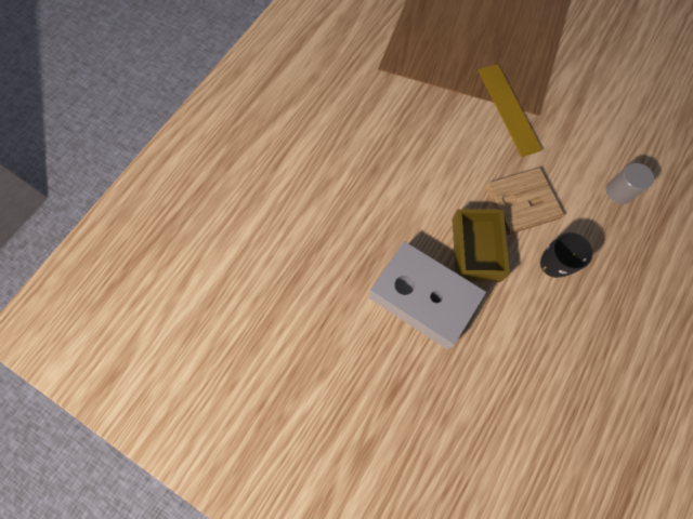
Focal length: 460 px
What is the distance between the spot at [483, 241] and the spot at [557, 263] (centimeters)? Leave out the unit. 9.1
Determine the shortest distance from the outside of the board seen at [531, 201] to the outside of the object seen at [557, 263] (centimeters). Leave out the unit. 3.4
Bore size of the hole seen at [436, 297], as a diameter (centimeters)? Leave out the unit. 1.4
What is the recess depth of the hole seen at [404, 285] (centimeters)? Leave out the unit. 2.1
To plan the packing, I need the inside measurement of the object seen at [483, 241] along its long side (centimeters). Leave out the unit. 7.4
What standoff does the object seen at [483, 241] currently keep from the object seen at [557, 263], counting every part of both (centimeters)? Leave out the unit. 4.5
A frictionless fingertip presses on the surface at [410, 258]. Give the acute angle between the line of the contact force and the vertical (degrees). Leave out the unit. 0
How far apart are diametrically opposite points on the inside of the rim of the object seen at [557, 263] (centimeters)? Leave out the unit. 4.2
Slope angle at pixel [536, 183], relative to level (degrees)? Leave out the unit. 0
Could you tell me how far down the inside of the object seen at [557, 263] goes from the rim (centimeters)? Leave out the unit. 4.9
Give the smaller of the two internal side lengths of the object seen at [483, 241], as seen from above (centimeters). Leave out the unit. 4.6
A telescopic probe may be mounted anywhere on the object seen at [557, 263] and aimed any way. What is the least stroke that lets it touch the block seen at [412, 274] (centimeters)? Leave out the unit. 8.6
